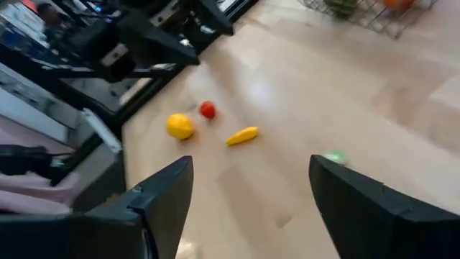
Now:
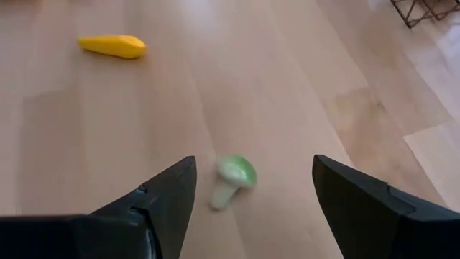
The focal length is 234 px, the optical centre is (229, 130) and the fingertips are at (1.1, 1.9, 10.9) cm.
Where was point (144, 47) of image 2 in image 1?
[257, 128]
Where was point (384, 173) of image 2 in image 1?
[431, 121]
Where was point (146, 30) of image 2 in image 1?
[251, 120]
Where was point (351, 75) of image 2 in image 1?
[373, 84]
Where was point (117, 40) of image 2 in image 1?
[244, 132]
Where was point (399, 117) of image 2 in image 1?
[420, 87]
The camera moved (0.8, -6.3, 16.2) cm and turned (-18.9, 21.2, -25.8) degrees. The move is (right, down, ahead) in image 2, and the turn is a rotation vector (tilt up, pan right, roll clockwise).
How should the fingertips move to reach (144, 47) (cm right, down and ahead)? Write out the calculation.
Same point in image 1: (257, 128)
Lens distortion: small
Corrected for the turn = (257, 128) rotated by (18.9, -21.2, 25.8) degrees = (187, 42)
Parallax in x = 187 - 144 = 43 px
Pixels from centre = 187 - 229 = -42 px
Depth = (focal length * move right - pixels from centre * move ahead) / parallax = (234 * 0.8 - (-42) * 16.2) / 43 = (187.2 - (-680.4)) / 43 = 867.6 / 43 = 20.2 cm
Right of the camera = (x - centre x) * depth / focal length = (144 - 229) * 20.2 / 234 = -7.3 cm
Down from the camera = (y - centre y) * depth / focal length = (47 - 130) * 20.2 / 234 = -7.2 cm
Offset = (right, down, depth) - fingertips = (-7.3, -7.2, 20.2) - (1.1, 1.9, 10.9) = (-8.4, -9.1, 9.3) cm
Would closing now pinch that exact spot? no
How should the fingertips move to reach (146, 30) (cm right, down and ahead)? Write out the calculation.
Same point in image 1: (251, 120)
Lens distortion: small
Corrected for the turn = (251, 120) rotated by (18.9, -21.2, 25.8) degrees = (185, 30)
Parallax in x = 185 - 146 = 39 px
Pixels from centre = 185 - 229 = -44 px
Depth = (focal length * move right - pixels from centre * move ahead) / parallax = (234 * 0.8 - (-44) * 16.2) / 39 = (187.2 - (-712.8)) / 39 = 900 / 39 = 23.1 cm
Right of the camera = (x - centre x) * depth / focal length = (146 - 229) * 23.1 / 234 = -8.2 cm
Down from the camera = (y - centre y) * depth / focal length = (30 - 130) * 23.1 / 234 = -9.9 cm
Offset = (right, down, depth) - fingertips = (-8.2, -9.9, 23.1) - (1.1, 1.9, 10.9) = (-9.3, -11.8, 12.2) cm
Would closing now pinch that exact spot? no
